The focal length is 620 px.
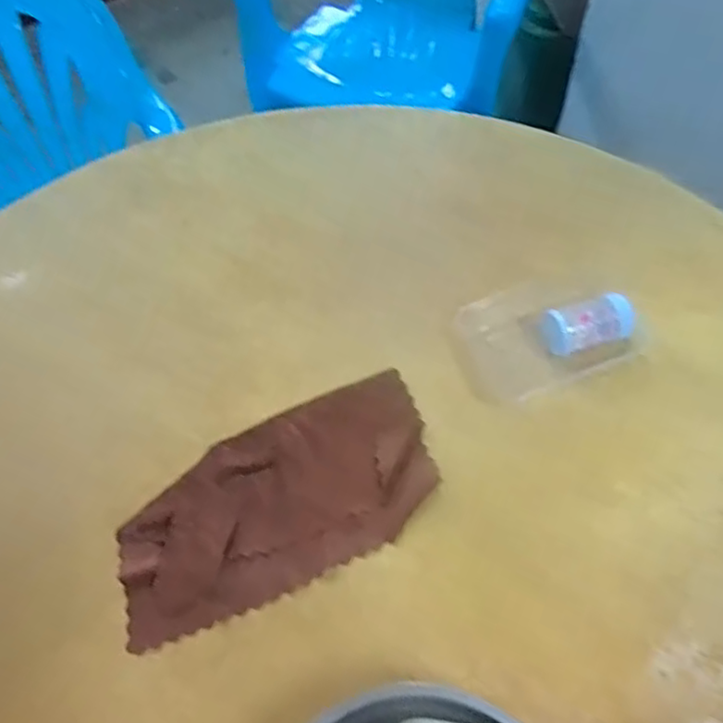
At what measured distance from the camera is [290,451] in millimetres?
576

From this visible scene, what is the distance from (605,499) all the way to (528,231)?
0.31 meters

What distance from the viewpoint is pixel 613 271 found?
633 millimetres

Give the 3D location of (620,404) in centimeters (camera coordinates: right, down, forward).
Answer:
(24.3, 4.0, 58.4)

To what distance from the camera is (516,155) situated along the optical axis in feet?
2.40

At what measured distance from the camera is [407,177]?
30.78 inches

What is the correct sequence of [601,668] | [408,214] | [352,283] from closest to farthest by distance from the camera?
[601,668], [352,283], [408,214]

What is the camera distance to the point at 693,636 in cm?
50.3

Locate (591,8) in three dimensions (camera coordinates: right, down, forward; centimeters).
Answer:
(40.1, -61.5, 108.5)

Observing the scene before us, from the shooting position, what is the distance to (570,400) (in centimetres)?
58.7

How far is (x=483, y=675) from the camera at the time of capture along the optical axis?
1.611 ft

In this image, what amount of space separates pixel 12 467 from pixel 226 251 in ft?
1.03

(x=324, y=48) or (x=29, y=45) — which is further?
(x=324, y=48)

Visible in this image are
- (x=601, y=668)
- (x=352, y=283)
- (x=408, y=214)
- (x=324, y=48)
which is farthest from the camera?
(x=324, y=48)

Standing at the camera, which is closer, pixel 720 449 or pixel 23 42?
pixel 720 449

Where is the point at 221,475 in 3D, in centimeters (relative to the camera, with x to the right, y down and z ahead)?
(-12.8, 10.4, 56.7)

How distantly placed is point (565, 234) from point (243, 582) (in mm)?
484

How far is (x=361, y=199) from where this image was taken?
0.77 metres

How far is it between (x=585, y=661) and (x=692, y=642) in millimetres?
90

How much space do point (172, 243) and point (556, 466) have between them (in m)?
0.48

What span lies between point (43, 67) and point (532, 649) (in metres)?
1.13

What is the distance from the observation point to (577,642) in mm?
501

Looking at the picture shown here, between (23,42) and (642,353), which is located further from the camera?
(23,42)
